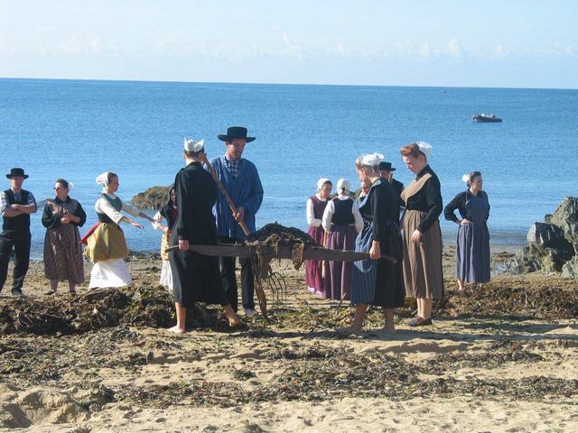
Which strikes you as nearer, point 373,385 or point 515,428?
point 515,428

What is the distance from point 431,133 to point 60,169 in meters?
39.1

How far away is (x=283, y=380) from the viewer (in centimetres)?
788

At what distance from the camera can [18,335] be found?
372 inches

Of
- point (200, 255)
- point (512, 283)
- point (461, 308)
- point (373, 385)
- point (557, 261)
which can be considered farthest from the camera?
point (557, 261)

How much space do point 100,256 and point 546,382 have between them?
5.73m

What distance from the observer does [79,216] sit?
13180 mm

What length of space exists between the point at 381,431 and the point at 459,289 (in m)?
6.80

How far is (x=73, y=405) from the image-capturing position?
23.2 feet

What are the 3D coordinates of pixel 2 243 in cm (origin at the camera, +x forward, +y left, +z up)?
(1312, 357, -33)

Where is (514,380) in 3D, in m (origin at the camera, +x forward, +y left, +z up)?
(7.95, -1.70, -1.24)

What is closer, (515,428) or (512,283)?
(515,428)

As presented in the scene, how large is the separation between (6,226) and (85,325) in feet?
12.9

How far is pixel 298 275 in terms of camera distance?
15.5 metres

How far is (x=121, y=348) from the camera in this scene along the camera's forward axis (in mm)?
8898

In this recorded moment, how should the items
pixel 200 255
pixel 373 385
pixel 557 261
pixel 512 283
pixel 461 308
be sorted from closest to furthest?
pixel 373 385, pixel 200 255, pixel 461 308, pixel 512 283, pixel 557 261

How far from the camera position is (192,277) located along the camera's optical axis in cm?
950

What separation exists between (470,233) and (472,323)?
9.44 ft

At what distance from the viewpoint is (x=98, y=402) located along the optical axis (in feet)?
23.6

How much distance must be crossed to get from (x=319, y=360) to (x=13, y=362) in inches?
96.7

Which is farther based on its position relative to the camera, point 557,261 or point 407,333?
point 557,261

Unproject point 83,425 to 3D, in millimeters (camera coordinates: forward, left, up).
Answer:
(6746, 1316, -1339)

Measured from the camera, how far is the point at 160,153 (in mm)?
52125
